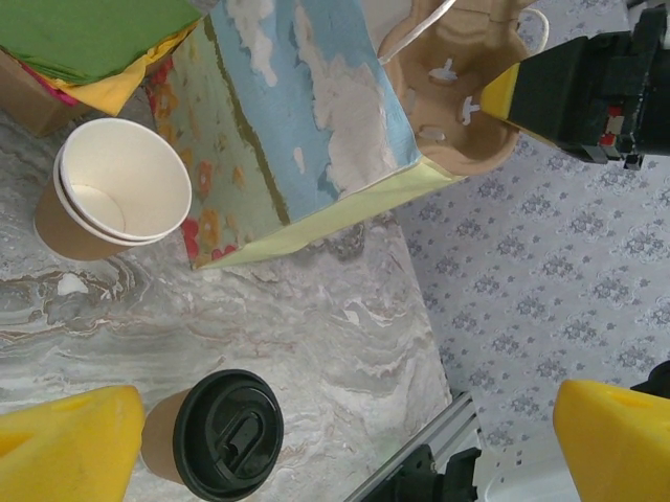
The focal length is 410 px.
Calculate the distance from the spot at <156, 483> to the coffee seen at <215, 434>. about 0.110 m
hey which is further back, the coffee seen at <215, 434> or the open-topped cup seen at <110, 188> the open-topped cup
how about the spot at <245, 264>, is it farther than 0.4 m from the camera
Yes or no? yes
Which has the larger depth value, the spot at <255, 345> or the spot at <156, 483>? the spot at <255, 345>
